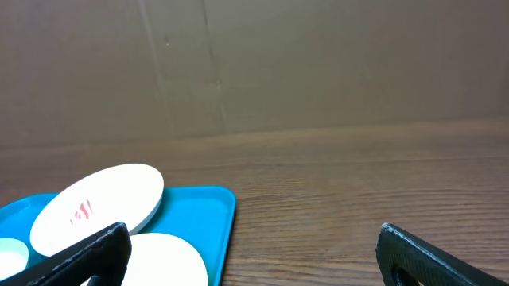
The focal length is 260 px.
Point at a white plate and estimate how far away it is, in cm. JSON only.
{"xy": [95, 207], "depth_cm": 41.3}
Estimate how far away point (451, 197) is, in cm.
35.2
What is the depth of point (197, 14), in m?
0.544
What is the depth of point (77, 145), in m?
0.710
